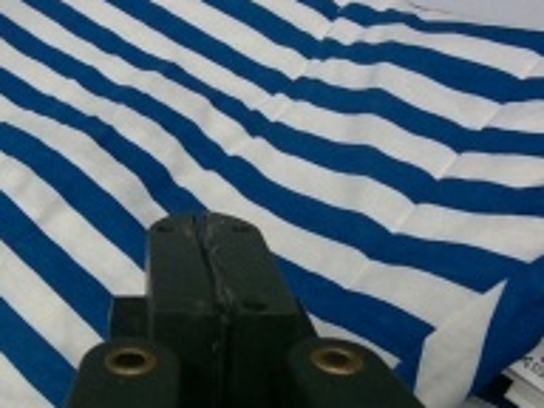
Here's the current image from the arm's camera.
Measured from the camera, the surface at <202, 145> is 179 mm away.
The camera sees the surface at <287, 174> at a depth of 173 mm.
Measured from the camera, the farther of the surface at <143, 284> and the surface at <296, 103> is the surface at <296, 103>.
Measured in 3D, the distance from the surface at <361, 41> to the surface at <143, 284> is 112 mm.
The photo places the surface at <94, 386> at a depth of 63 mm.
The segment joining the surface at <296, 103> and the surface at <94, 386> has a length of 140 mm.
Of the two, the surface at <332, 364> and the surface at <361, 41>, the one nearest the camera is the surface at <332, 364>.
